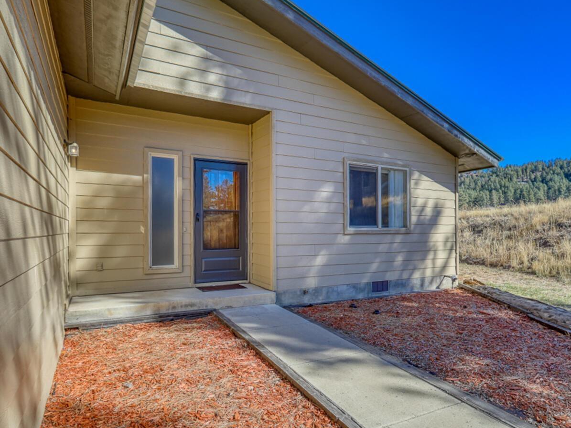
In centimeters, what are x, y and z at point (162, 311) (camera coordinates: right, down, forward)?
(-151, 120, 412)

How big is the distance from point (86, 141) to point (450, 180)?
6387mm

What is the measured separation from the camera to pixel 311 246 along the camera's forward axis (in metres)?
5.24

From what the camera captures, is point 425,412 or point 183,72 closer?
point 425,412

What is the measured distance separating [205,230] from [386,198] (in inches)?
128

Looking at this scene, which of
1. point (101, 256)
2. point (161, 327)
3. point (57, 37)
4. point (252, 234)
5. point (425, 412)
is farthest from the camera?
point (252, 234)

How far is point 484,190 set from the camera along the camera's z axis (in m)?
28.7

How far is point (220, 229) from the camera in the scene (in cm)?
541

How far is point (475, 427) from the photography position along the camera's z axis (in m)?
1.96

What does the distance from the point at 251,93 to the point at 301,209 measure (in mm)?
1850

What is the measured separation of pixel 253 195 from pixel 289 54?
2.24 meters

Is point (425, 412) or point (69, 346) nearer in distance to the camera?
point (425, 412)

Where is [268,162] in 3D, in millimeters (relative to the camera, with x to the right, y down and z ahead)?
(-257, -774, 5067)

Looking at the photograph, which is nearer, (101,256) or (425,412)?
(425,412)

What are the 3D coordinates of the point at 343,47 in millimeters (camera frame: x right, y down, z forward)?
(870, -2498, 5055)

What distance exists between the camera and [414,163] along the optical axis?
249 inches

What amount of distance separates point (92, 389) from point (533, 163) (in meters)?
42.8

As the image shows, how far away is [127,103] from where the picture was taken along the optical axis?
4.68 metres

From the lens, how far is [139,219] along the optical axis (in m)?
4.80

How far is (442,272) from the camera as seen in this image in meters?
6.64

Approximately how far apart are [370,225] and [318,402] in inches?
159

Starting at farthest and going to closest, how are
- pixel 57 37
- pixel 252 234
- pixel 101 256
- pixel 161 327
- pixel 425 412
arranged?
pixel 252 234, pixel 101 256, pixel 161 327, pixel 57 37, pixel 425 412

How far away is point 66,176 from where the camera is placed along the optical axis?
13.7ft
